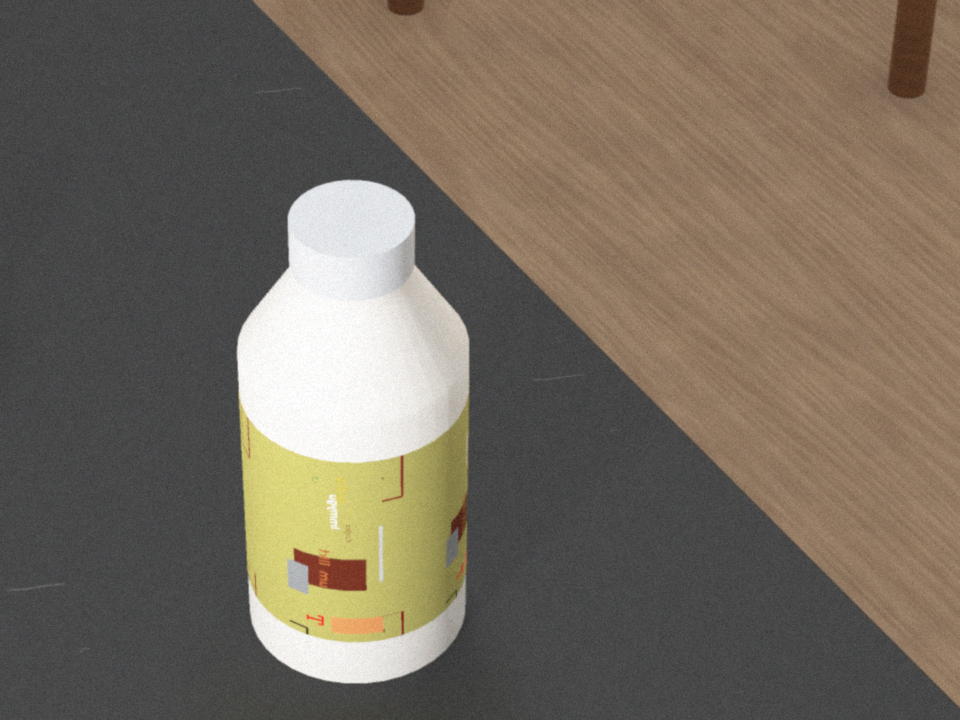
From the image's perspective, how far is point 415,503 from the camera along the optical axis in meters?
0.746

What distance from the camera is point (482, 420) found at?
33.81 inches

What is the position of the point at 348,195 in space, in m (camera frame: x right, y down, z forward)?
(-0.031, -0.039, 0.726)

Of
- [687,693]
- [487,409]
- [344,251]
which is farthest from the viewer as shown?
[487,409]

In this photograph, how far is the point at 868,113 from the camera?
7.197 feet

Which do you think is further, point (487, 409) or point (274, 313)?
point (487, 409)

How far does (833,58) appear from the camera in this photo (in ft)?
7.368

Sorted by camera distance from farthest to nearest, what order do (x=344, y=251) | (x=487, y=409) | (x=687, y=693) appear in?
(x=487, y=409), (x=687, y=693), (x=344, y=251)

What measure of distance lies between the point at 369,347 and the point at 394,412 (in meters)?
0.017

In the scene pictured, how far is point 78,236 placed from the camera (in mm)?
920

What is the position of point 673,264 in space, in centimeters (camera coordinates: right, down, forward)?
(13.1, -6.5, 205.8)

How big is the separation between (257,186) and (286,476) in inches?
8.54

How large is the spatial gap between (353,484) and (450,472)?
28 millimetres

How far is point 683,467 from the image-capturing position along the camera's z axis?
0.845 m

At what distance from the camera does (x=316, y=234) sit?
2.343ft

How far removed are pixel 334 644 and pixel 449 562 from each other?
36 mm

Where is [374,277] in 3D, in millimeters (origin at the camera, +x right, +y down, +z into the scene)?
(-25, -19, 713)

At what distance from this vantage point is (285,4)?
2290 millimetres

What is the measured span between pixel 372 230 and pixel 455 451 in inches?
2.59

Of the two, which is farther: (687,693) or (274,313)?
(687,693)

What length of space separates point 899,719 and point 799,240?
1322 millimetres

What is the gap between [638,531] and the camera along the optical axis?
82.5 cm
